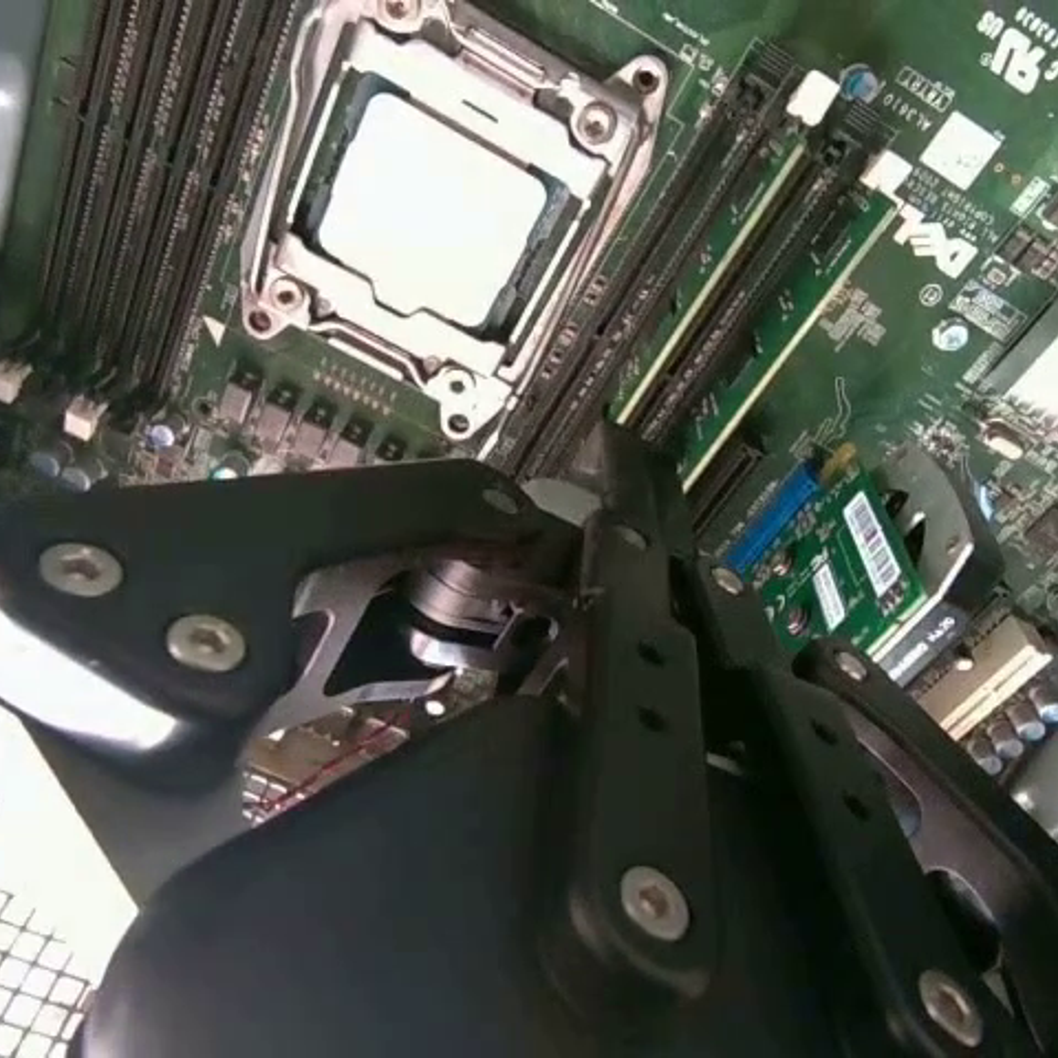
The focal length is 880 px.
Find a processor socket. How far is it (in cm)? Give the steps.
Location: (452, 175)
Edges: (265, 168), (596, 261)
Size in the image = √((596 − 265)² + (261 − 168)²) = 344 px
Actual size ≈ 7.8 cm
Depth = focal length × actual size / size in the image = 880 × 7.8 / 344 = 20.0 cm
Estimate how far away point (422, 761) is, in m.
0.078
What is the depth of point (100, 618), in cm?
7.1
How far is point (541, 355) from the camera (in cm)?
21.6
